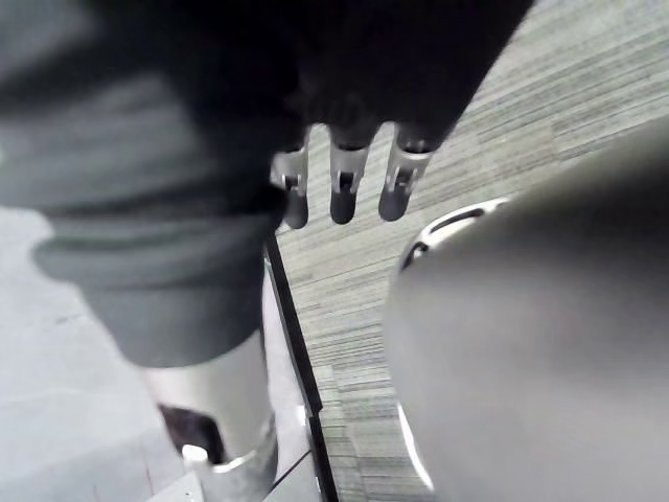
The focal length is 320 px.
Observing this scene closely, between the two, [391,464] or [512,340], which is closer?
[512,340]

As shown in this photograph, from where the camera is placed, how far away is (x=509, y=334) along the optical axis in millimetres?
102

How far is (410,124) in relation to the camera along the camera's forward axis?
89mm

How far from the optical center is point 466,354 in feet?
0.372

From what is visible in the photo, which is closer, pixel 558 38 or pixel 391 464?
pixel 558 38

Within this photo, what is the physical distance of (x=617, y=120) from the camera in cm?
47.1

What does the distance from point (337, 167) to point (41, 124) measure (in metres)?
0.112

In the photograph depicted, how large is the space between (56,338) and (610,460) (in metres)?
0.495

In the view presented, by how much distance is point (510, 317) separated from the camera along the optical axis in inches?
4.04

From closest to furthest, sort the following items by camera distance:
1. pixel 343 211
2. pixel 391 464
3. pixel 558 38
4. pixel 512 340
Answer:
pixel 512 340, pixel 343 211, pixel 558 38, pixel 391 464

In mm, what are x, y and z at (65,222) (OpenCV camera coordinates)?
(-42, -7, 50)

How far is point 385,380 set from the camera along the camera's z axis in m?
0.648

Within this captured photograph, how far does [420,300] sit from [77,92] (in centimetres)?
13.0

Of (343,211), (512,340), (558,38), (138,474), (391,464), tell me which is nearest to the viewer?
(512,340)

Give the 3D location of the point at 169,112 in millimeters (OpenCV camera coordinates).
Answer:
(-22, -21, 44)

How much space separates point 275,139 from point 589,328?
96mm

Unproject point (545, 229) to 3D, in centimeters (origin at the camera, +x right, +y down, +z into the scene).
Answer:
(7.6, -1.2, 10.9)

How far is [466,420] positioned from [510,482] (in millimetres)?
20

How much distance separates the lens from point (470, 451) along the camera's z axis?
0.108 meters

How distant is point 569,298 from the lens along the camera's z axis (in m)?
0.092

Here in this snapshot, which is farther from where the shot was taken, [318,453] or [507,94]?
[318,453]

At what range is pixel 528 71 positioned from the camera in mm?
529

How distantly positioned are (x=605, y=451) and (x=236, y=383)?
93 millimetres
